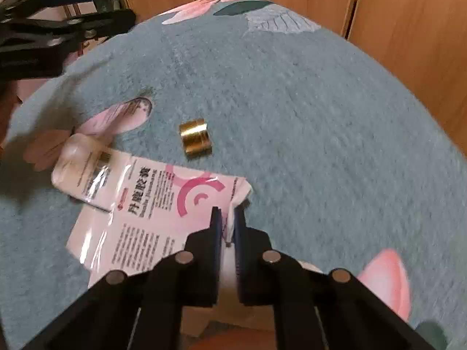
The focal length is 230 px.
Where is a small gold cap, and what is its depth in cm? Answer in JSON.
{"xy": [195, 138], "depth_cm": 14.5}
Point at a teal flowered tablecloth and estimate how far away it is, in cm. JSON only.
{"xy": [300, 96], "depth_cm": 17.5}
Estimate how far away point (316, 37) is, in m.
0.223
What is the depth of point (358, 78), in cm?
18.6
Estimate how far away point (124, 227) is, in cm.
13.0
